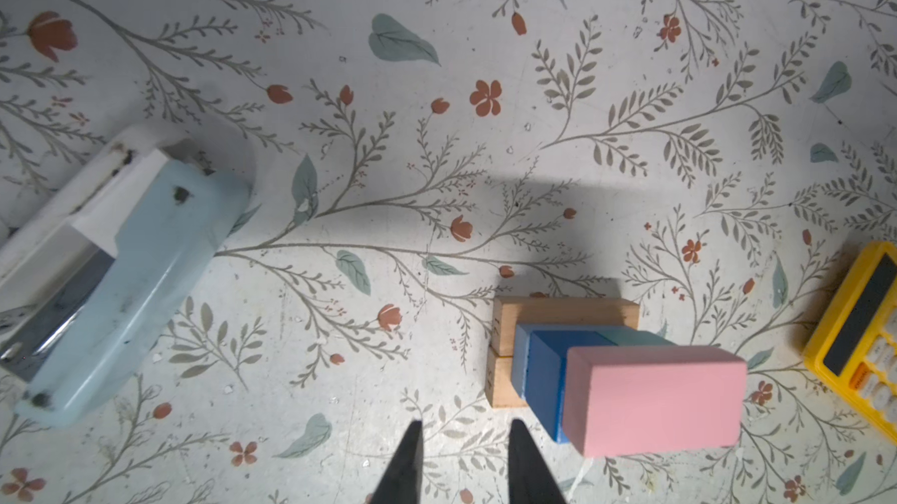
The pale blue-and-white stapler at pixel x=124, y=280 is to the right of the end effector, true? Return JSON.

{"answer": false}

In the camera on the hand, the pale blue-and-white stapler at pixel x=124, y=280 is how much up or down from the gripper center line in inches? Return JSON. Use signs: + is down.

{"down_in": -1.0}

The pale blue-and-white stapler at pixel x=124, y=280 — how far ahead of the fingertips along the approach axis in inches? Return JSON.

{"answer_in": 1.6}

